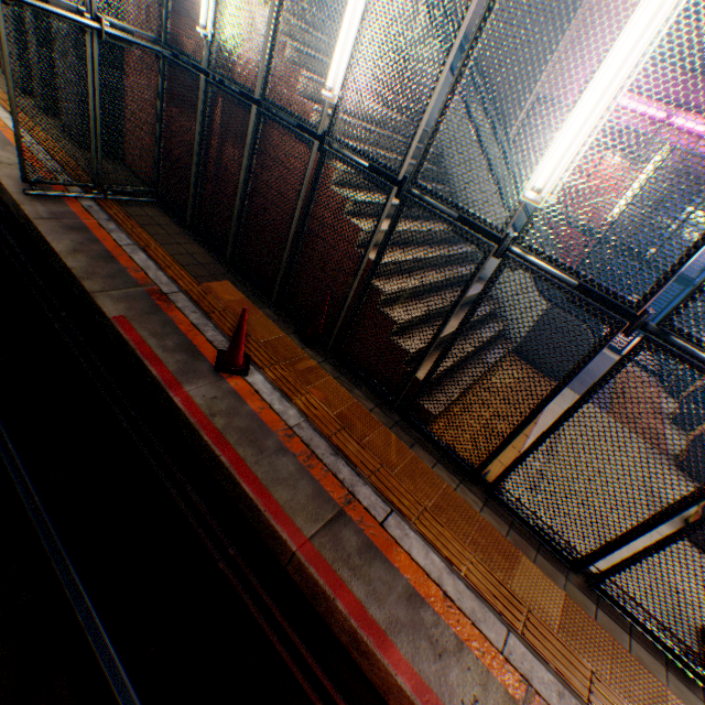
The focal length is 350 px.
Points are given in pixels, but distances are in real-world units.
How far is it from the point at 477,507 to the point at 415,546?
3.49 ft

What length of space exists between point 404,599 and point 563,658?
1.52 metres

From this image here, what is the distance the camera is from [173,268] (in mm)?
5523

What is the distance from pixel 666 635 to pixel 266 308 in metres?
6.22

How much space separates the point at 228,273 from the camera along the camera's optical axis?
237 inches

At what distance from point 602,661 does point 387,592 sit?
2124 mm

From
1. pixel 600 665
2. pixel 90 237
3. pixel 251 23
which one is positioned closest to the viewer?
pixel 600 665

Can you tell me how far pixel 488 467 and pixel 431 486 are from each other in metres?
1.03

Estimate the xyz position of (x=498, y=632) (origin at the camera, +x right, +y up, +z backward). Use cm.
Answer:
(127, -244, -307)

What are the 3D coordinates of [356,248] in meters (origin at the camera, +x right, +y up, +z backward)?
(0.05, 1.40, -4.73)

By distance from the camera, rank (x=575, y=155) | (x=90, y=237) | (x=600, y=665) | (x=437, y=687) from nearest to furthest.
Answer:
1. (x=437, y=687)
2. (x=575, y=155)
3. (x=600, y=665)
4. (x=90, y=237)

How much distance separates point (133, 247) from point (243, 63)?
318 centimetres

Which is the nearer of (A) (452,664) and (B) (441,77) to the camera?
(A) (452,664)

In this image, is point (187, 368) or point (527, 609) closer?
point (527, 609)

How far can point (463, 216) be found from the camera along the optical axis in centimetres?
348

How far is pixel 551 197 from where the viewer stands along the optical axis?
2992 millimetres

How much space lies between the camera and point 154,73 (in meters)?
6.44

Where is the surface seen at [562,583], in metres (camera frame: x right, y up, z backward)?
(2.20, -2.42, -3.70)

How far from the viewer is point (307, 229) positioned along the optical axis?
5160mm

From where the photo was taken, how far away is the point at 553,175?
292 centimetres

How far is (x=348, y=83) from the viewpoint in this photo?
3.89 meters

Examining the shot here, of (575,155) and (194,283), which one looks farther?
(194,283)

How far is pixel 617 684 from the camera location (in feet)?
10.2
